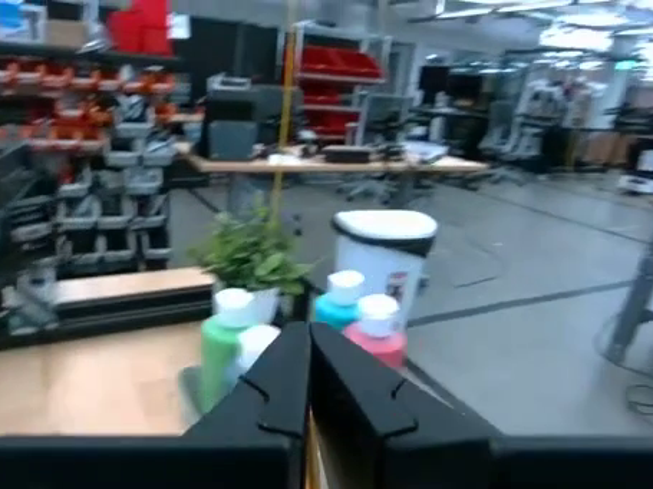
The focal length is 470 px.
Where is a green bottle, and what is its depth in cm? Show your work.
Location: (227, 323)
Edges: (201, 394), (240, 288)
Size in pixels = √((240 − 201)² + (394 − 288)²) = 113 px
Physical size ≈ 9.4 cm
Depth = focal length × physical size / size in pixels = 470 × 9.4 / 113 = 39.1 cm
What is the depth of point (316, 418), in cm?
9.0
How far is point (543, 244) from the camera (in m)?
3.906
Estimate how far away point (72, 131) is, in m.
2.021
